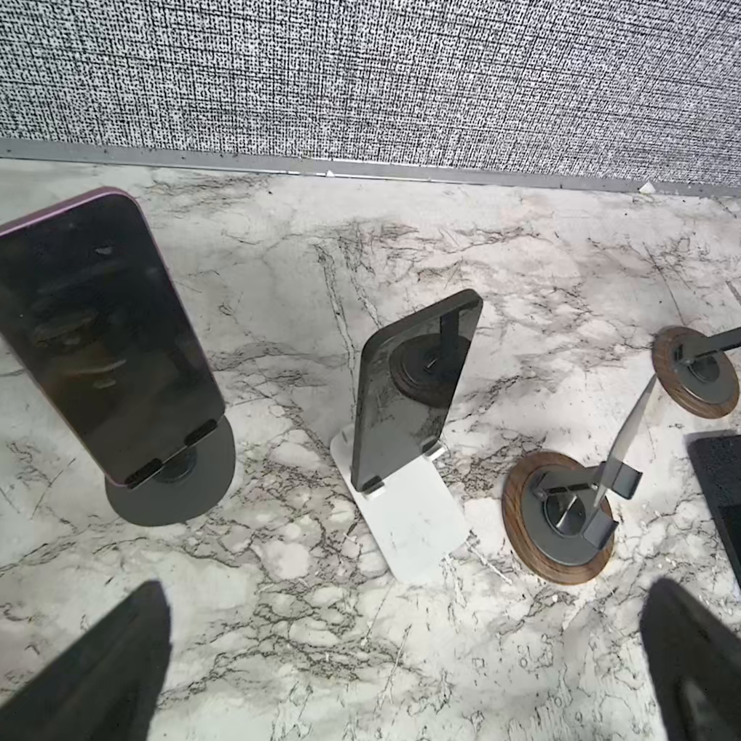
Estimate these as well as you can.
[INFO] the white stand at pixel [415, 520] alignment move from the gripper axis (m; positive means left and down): (-0.01, 0.19)
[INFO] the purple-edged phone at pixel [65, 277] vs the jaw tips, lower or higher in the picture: higher
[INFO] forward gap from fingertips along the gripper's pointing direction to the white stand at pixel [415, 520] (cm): 20
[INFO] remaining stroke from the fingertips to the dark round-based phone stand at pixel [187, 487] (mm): 194
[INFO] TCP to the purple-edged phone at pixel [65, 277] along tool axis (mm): 138
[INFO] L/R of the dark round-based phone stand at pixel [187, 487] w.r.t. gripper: left
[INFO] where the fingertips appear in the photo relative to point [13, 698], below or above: above
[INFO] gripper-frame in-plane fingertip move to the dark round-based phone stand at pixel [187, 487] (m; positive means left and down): (0.15, 0.15)
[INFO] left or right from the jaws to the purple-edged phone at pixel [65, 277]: left
